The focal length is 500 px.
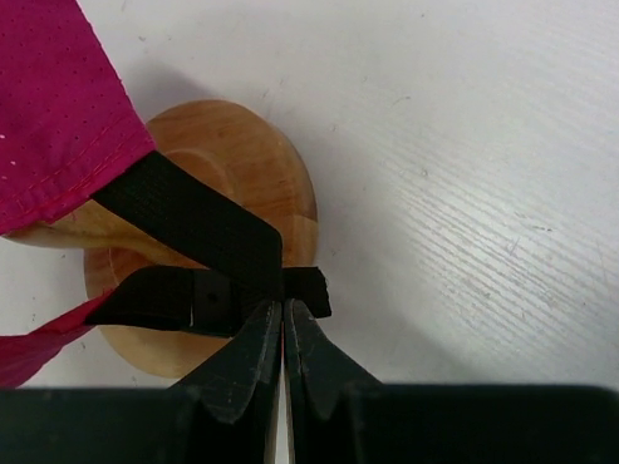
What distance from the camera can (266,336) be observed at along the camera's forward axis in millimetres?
108

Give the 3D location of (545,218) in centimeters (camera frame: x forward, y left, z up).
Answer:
(20.0, -9.3, 0.5)

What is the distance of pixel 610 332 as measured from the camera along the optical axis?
0.601 feet

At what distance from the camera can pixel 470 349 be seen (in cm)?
20.5

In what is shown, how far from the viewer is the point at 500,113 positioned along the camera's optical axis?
21.6 cm

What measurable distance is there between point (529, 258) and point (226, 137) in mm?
156

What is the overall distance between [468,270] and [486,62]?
93mm

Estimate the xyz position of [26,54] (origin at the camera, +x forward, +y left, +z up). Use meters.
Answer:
(0.106, 0.063, 0.040)

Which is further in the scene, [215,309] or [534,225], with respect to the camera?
[534,225]

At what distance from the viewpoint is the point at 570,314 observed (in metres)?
0.190

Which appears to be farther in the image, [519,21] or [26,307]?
[26,307]

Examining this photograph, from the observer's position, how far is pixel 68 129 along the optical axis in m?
0.108

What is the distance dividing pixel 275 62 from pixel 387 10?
0.067 meters

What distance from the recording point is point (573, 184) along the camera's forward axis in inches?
7.78

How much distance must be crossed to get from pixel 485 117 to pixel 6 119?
0.605ft

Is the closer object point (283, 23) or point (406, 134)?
point (406, 134)

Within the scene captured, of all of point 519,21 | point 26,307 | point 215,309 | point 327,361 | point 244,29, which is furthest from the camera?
point 26,307

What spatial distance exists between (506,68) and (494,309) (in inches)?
4.08

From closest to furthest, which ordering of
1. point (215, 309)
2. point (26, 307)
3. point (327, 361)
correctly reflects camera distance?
1. point (327, 361)
2. point (215, 309)
3. point (26, 307)

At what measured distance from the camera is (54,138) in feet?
0.352

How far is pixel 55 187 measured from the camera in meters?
0.107

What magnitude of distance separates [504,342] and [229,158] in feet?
0.509

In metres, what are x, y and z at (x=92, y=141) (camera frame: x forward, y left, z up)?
(0.110, 0.050, 0.021)
